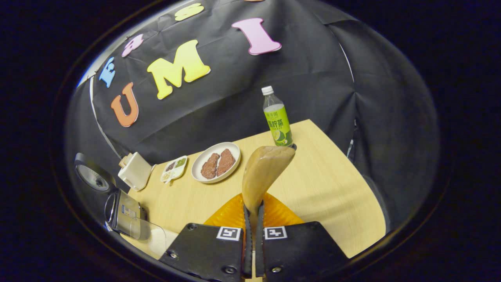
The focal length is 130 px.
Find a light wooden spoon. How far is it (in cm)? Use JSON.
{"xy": [262, 172], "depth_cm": 8.9}
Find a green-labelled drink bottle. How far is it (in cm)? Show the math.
Pixel: (277, 117)
Endpoints: (266, 119), (286, 113)
Apparent span = sqrt((286 - 266)^2 + (119 - 113)^2) = 21 px
Actual span: about 5.5 cm
Depth = focal length * actual span / apparent span = 130 * 5.5 / 21 = 34.0 cm
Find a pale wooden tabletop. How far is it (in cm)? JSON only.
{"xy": [321, 184], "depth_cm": 23.3}
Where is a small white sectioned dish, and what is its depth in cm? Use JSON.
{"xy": [174, 167], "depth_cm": 50.3}
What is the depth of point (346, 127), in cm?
61.4
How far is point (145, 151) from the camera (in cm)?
66.0
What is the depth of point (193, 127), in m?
0.620
